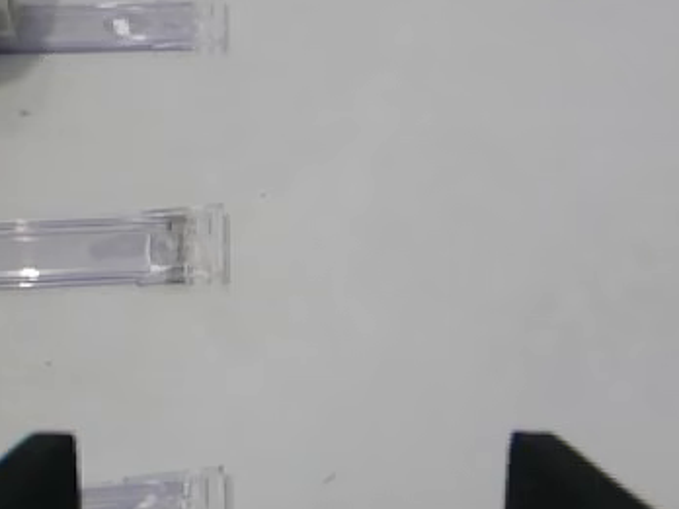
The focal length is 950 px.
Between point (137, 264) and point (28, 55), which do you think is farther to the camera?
point (28, 55)

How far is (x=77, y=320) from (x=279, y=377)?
0.079 meters

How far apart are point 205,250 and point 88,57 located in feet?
0.433

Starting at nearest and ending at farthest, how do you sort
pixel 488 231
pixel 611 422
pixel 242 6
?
pixel 611 422 → pixel 488 231 → pixel 242 6

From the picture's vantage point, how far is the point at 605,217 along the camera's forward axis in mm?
409

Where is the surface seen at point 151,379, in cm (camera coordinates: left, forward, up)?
(6.7, 33.7, -4.5)

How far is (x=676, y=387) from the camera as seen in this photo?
35.7 cm

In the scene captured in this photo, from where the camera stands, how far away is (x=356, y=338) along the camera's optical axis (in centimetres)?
35.4

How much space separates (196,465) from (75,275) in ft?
0.313

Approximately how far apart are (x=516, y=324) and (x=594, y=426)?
0.048 meters

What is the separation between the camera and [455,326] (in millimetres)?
363

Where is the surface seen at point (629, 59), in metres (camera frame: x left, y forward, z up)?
(-0.140, 0.475, 0.094)

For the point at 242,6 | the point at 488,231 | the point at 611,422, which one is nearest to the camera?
the point at 611,422

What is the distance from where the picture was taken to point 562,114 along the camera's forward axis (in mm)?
447

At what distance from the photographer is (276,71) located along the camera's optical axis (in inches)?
17.74

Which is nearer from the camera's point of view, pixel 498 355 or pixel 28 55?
pixel 498 355

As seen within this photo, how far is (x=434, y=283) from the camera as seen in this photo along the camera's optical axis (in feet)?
1.231

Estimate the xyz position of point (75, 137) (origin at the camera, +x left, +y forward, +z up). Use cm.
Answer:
(11.5, 41.2, 5.1)

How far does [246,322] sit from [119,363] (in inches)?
1.93

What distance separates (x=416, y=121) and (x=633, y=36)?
0.131 metres

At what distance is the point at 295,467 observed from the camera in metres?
0.319

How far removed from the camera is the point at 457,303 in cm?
37.0

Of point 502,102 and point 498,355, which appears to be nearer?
point 498,355
